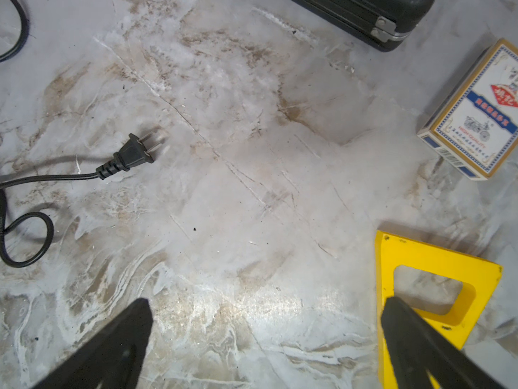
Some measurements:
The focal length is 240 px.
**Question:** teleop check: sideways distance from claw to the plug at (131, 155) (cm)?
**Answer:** left by 12.6

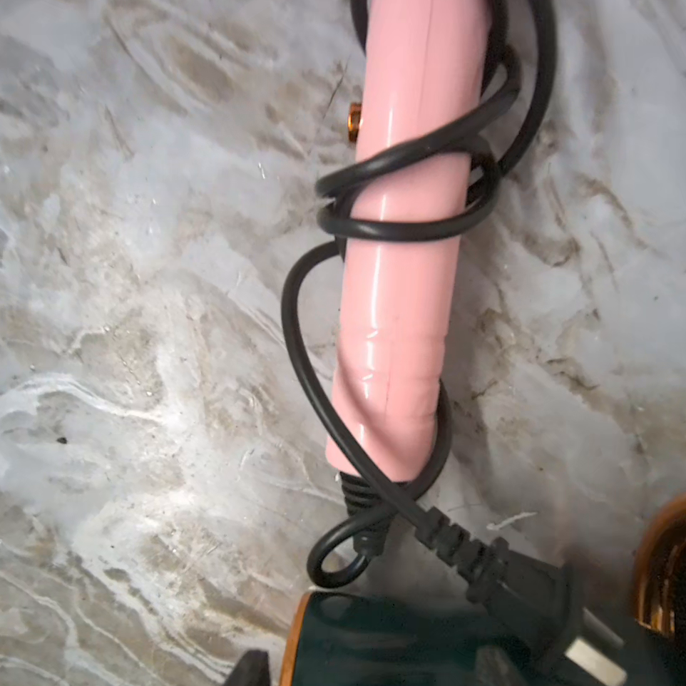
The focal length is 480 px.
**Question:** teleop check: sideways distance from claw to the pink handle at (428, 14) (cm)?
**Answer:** right by 1.4

